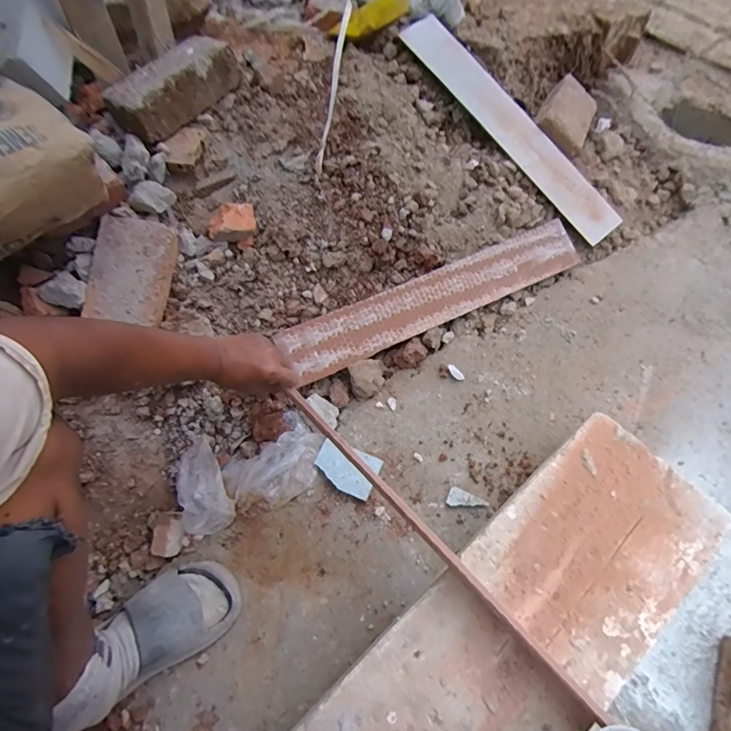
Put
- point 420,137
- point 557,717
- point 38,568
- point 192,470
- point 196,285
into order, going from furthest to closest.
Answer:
point 420,137 > point 196,285 > point 192,470 > point 557,717 > point 38,568

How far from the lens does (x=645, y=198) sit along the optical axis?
95.7cm

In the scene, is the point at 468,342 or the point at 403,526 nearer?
the point at 403,526

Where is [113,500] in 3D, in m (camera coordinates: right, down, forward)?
(-0.385, 0.206, 0.648)

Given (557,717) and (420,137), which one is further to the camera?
(420,137)

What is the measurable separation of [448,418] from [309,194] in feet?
1.581

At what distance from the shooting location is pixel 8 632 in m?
0.318

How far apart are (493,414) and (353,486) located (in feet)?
0.861

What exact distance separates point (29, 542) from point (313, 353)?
470 mm

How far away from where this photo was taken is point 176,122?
0.712 meters

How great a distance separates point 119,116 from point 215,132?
6.06 inches

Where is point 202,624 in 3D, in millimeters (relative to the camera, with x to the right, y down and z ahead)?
(-214, 340, 556)

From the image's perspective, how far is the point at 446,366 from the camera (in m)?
0.758

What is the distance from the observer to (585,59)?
1022 mm

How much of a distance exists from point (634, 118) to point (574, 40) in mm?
235

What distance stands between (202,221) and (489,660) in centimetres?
77.1

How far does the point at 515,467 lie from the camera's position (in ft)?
2.192

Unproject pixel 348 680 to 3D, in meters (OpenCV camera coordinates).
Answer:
(-0.019, 0.345, 0.463)

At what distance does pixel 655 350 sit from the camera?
2.478 feet

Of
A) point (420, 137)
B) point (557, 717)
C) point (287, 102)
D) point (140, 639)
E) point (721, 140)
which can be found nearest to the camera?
point (557, 717)

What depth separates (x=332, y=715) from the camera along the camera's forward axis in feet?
1.471

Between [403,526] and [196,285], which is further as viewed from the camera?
[196,285]

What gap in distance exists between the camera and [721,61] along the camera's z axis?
3.569ft
